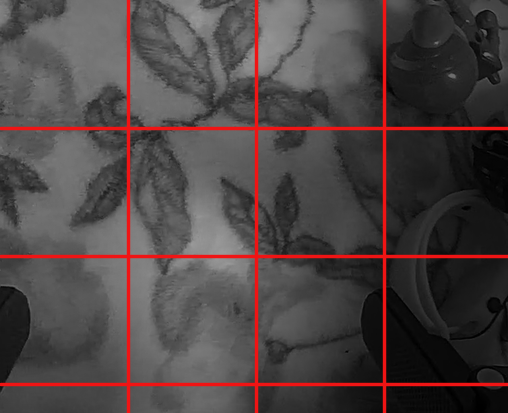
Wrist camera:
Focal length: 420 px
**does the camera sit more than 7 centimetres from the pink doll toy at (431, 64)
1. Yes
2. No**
1

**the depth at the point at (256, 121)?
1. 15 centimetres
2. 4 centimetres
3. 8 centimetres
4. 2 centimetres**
1

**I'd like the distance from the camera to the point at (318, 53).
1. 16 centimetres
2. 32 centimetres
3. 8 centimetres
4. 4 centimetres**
1

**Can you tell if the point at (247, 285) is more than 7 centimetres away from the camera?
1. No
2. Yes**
2

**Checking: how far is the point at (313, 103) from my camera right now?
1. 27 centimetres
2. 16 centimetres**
2

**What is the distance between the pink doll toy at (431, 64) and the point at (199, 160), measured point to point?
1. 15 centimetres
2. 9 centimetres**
2

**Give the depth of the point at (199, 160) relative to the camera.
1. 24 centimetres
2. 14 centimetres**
2

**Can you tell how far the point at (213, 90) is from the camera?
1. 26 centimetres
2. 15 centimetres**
2

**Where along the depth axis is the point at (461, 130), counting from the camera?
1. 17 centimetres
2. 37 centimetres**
1

